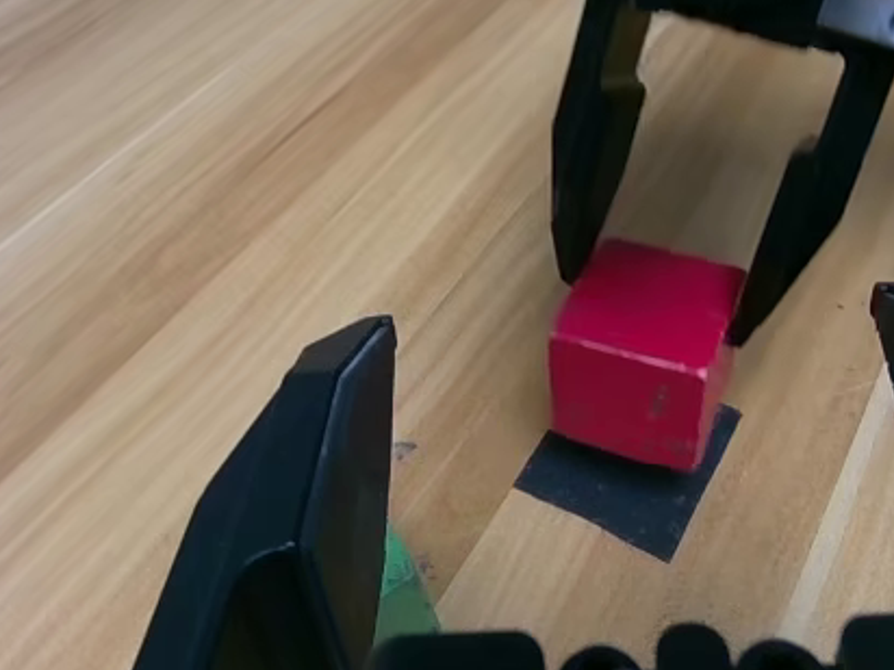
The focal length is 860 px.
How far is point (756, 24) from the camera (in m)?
0.182
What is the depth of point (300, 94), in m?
0.370
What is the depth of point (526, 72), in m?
0.374
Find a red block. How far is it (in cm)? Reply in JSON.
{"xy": [641, 354], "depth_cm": 21.0}
